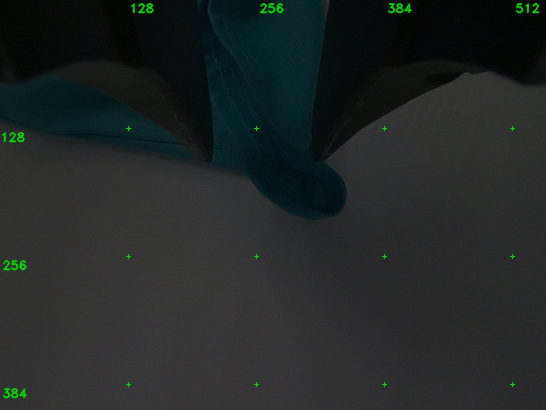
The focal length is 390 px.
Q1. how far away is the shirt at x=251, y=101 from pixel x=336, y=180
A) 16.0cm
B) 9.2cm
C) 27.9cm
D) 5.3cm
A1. D

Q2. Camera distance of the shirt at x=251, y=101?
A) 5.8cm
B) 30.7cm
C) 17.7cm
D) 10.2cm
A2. C

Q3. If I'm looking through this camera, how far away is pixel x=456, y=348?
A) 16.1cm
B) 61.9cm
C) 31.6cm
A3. A

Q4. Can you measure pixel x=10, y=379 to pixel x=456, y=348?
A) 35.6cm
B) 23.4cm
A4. B

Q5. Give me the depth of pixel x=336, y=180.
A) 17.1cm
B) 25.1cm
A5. A

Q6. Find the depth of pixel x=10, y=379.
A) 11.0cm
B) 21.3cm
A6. B

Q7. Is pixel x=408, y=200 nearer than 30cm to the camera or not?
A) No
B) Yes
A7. B

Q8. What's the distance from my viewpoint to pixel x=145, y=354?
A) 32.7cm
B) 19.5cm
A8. B

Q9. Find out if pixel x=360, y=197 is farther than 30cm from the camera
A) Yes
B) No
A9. B

